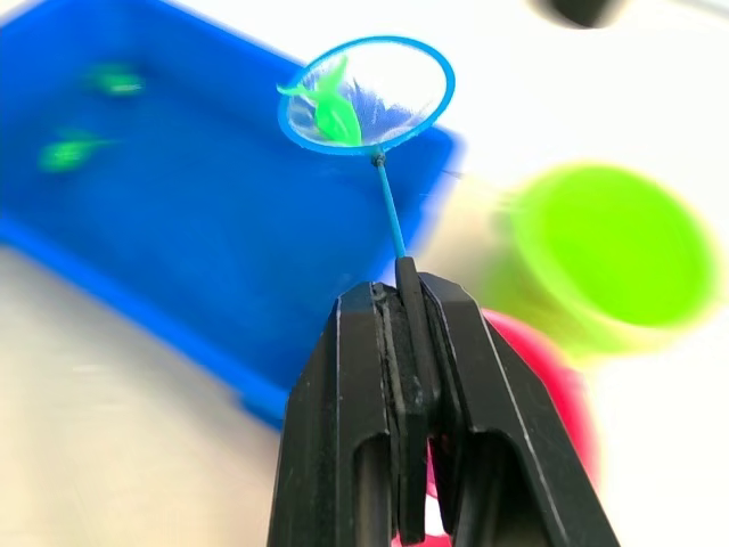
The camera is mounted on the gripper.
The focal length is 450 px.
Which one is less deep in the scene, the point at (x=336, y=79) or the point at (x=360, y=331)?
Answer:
the point at (x=360, y=331)
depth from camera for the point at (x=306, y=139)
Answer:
19.6 cm
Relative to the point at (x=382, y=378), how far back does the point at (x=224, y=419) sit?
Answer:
19.2 cm
